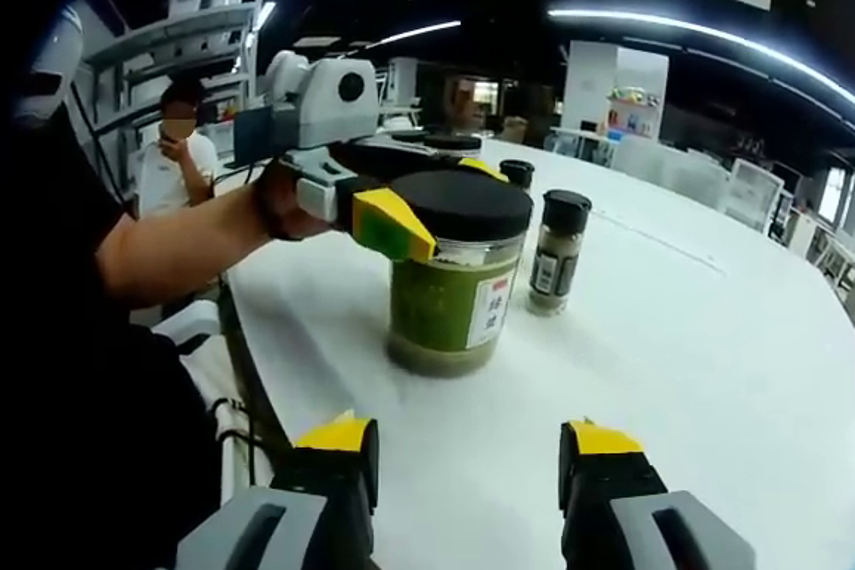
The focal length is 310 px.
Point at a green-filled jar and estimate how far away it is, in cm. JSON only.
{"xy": [449, 299], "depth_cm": 16.9}
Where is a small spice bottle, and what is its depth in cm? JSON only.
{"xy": [567, 208], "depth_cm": 22.5}
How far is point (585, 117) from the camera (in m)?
4.512
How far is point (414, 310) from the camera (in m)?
0.181
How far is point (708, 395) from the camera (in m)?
0.196
